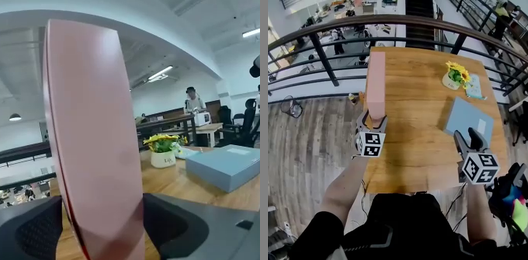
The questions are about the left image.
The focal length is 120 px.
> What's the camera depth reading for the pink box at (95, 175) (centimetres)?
6 cm.
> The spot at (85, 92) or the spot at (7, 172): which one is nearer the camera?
The spot at (85, 92).
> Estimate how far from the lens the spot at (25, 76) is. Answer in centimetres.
304 cm.
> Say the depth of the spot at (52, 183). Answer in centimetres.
49 cm.
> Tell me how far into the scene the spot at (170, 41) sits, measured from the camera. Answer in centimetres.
162 cm.
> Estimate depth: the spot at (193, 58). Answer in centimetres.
220 cm.
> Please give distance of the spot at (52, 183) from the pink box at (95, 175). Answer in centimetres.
64 cm.
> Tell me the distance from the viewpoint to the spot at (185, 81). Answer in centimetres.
521 cm.
